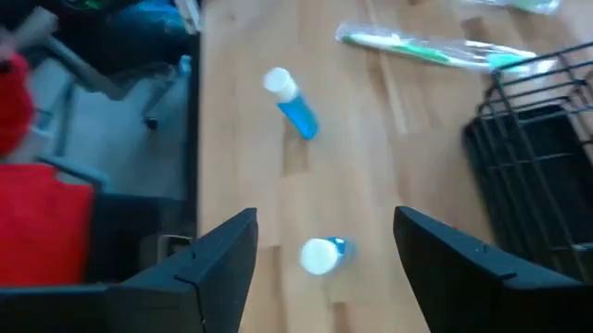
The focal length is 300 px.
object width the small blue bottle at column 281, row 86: 23 mm
